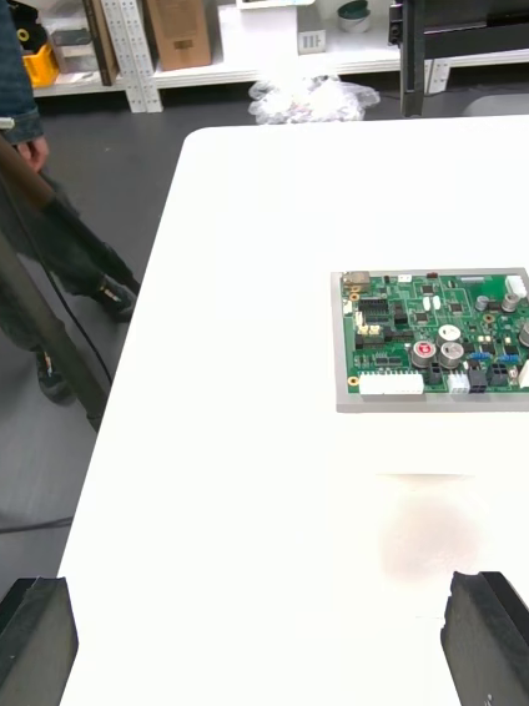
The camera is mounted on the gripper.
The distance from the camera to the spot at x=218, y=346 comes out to 65.7 cm.
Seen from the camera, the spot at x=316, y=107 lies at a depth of 216.9 cm.
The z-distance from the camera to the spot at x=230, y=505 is 51.7 cm.
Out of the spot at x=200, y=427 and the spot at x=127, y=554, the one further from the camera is the spot at x=200, y=427.
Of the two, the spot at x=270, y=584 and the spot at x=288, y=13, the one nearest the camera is the spot at x=270, y=584.
